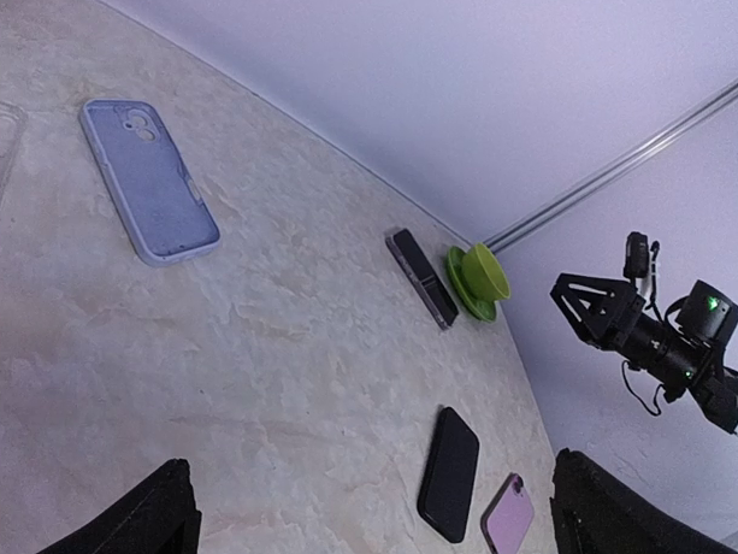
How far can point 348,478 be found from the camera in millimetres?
299

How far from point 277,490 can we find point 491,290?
0.52 meters

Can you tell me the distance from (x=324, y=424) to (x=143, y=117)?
29.4cm

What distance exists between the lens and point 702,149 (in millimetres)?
696

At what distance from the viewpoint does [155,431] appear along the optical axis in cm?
20.6

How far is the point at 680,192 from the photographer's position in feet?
2.35

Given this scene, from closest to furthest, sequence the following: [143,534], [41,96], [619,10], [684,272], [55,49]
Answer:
[143,534] < [41,96] < [55,49] < [619,10] < [684,272]

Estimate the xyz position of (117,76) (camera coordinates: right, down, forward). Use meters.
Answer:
(-0.227, -0.180, 0.308)

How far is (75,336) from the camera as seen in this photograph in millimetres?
194

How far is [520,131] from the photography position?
0.69m

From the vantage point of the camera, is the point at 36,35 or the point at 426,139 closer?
the point at 36,35

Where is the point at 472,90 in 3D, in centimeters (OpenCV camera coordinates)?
(15.8, -28.3, 59.4)

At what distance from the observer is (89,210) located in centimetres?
23.6

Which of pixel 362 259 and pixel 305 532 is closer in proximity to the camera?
pixel 305 532

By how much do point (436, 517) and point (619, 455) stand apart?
0.54m

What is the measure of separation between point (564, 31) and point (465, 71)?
172 mm

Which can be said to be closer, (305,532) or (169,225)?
(305,532)

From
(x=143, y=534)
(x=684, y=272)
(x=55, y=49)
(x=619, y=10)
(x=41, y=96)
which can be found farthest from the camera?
(x=684, y=272)

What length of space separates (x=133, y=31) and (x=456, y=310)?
0.56 metres

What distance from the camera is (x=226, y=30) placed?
432mm

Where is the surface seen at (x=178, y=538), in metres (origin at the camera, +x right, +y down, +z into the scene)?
(-0.046, 0.063, 0.082)

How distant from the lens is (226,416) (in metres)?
0.25

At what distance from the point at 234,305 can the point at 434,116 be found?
46.5 cm
